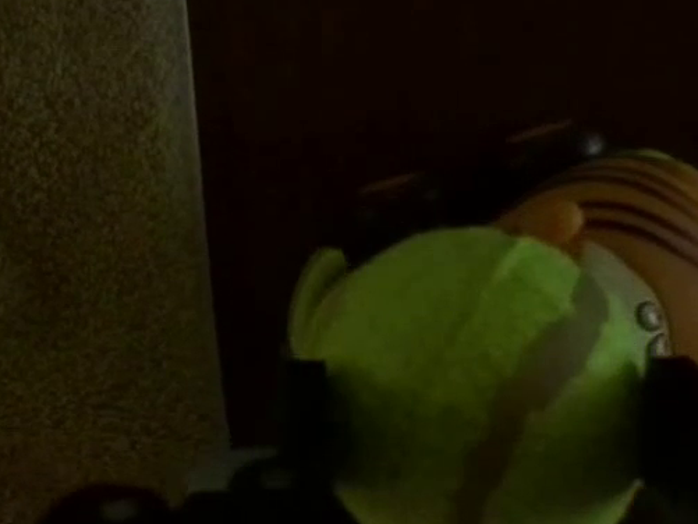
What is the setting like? A dimly lit, dark reddish-brown area beside a speckled tan surface
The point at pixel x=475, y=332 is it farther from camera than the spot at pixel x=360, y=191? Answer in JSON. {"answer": false}
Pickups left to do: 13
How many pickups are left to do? There are 13 pickups left to do.
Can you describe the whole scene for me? The scene is dim, with a rounded yellow-green object close to the camera between dark gripper parts. Behind it on the right is an orange-brown object with dark curved stripes. A speckled tan surface runs along the left side, next to a very dark area.
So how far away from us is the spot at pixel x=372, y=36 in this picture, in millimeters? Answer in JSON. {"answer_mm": 284}
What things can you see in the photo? There is a rounded yellow-green object with a darker stripe, an orange-brown object with dark stripes, a speckled tan surface, and dark gripper parts.
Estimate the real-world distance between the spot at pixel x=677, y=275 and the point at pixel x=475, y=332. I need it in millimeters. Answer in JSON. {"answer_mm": 98}
